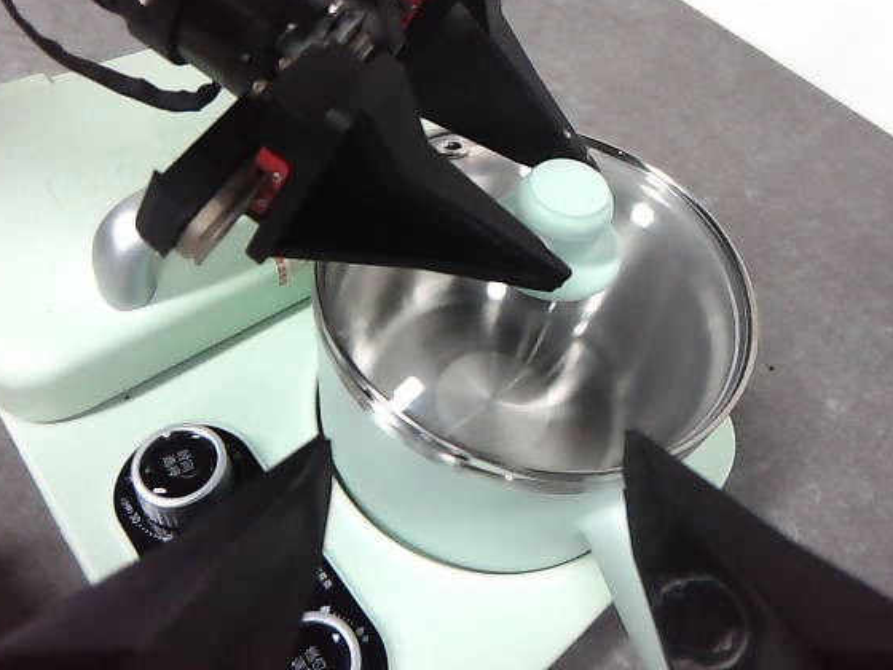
**Determine if the small steamer at (434, 503) is positioned left of the end effector. Return a boolean.**
true

**In the picture from the camera on the wrist, what's the up/down difference between the small steamer at (434, 503) and the gripper's direction line?**
down 8.3 cm

**Give the along-axis distance from the fingertip plane to the small steamer at (434, 503).**
~9.4 cm

